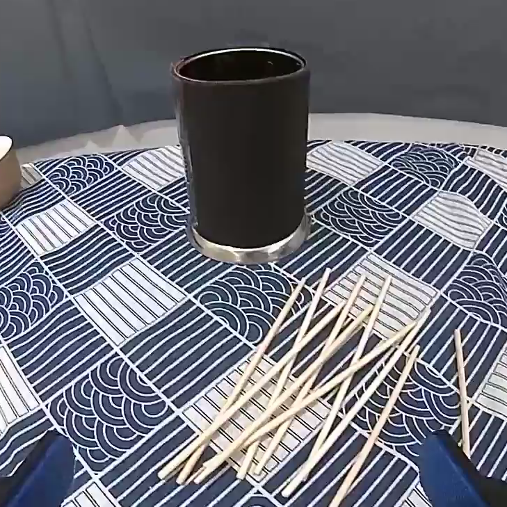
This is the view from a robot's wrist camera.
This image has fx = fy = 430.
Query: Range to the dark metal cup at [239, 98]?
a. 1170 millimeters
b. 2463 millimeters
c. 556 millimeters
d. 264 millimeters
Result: d
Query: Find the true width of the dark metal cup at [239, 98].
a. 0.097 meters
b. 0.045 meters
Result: a
